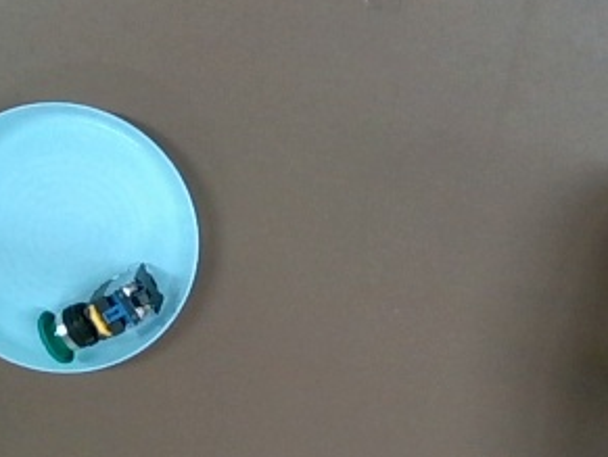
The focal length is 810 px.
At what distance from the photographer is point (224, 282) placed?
0.566 metres

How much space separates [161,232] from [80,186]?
0.208 ft

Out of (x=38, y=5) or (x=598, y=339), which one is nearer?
(x=38, y=5)

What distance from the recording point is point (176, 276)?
556 millimetres

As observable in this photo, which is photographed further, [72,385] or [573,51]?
[72,385]

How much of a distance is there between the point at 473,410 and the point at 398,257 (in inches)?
4.94

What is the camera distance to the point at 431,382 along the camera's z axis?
584 millimetres

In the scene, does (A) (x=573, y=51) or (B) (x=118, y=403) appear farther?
(B) (x=118, y=403)

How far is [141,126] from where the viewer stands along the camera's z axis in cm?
54.2

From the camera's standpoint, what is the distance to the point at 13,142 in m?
0.540

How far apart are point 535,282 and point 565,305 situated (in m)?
0.027

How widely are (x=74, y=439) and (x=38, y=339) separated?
0.265 feet

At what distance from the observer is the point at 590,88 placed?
54.3 cm

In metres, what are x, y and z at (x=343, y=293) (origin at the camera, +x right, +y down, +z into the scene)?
(0.027, 0.044, 0.569)

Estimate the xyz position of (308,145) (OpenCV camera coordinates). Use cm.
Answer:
(0.3, -5.7, 54.7)

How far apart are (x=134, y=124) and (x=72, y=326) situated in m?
0.141

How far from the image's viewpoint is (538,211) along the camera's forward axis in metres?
0.560

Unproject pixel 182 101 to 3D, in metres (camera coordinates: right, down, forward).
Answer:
(-0.082, -0.086, 0.539)

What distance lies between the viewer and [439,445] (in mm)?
594

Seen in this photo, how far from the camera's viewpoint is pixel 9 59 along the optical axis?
1.743ft

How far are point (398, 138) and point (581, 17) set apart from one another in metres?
0.145
